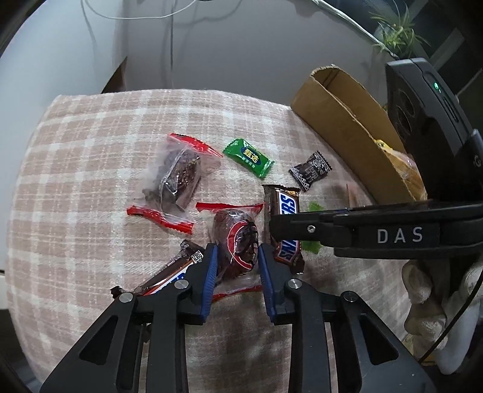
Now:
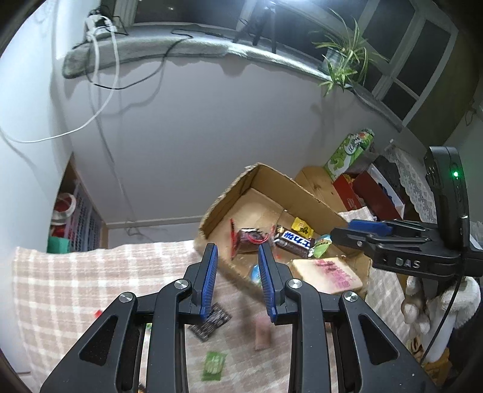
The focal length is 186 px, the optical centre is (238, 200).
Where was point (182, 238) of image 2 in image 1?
hidden
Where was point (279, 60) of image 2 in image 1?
[343, 15]
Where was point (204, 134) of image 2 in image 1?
[267, 60]
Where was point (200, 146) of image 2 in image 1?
[259, 71]
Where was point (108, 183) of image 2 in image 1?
hidden
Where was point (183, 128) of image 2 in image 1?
[248, 49]
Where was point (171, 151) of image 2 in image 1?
[231, 69]
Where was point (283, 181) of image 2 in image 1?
[357, 88]
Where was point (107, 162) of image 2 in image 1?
[161, 72]
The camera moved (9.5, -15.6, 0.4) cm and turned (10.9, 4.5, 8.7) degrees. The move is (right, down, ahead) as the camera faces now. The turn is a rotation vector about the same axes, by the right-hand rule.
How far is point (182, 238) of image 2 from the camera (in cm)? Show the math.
Match in image 1: hidden, so can't triangulate
Depth ≈ 93.4 cm
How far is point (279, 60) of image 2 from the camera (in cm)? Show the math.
Match in image 1: (343, 15)
Lens distortion: too large to triangulate
Depth ≈ 38.6 cm
